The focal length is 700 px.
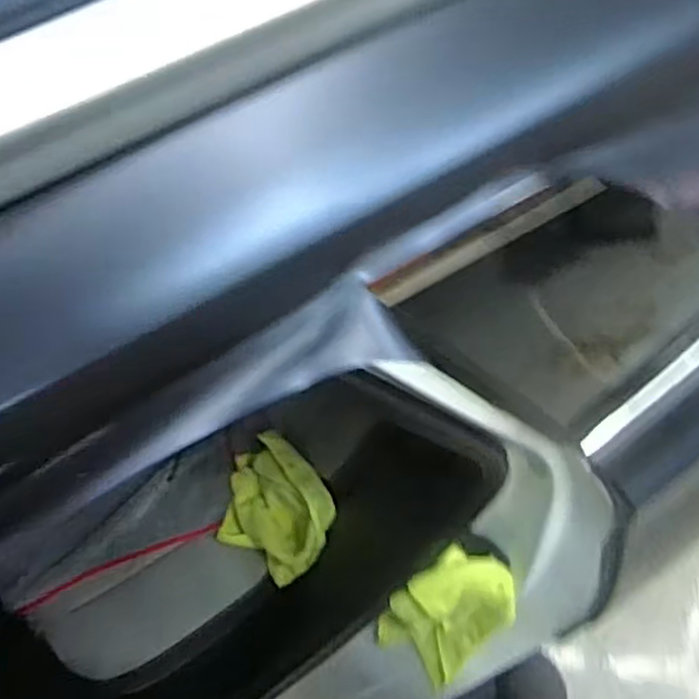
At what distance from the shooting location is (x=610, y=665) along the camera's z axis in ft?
5.874

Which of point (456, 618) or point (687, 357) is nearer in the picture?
point (687, 357)

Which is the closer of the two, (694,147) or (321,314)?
(321,314)

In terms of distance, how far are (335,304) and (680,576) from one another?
5.882 feet

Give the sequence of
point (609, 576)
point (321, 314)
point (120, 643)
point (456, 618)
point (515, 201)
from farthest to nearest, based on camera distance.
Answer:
1. point (120, 643)
2. point (456, 618)
3. point (609, 576)
4. point (515, 201)
5. point (321, 314)

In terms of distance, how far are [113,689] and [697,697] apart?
135.6 cm

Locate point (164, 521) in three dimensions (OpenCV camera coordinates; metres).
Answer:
(-0.303, 0.279, 1.173)

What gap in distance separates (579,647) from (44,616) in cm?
128.2

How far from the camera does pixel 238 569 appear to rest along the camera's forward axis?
3.784 ft

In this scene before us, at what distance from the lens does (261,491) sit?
1155mm

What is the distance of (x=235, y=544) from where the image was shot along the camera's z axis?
1154mm

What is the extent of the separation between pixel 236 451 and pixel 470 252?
92.1 centimetres

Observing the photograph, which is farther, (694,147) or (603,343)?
(603,343)

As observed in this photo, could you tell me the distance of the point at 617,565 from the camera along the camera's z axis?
0.791 m

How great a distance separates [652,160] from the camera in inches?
16.27

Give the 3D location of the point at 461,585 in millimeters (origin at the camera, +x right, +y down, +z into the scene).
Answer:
(134, 279, 858)

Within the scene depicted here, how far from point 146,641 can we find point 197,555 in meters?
0.144

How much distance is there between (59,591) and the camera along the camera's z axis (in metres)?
1.128

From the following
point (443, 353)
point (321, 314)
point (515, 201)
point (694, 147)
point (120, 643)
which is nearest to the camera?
point (321, 314)

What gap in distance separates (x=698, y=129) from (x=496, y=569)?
0.597 metres

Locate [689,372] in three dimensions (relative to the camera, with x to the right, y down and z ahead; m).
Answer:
(0.323, 0.020, 0.666)

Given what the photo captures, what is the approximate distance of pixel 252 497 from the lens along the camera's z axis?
3.826ft

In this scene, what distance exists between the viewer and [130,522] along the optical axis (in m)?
1.166
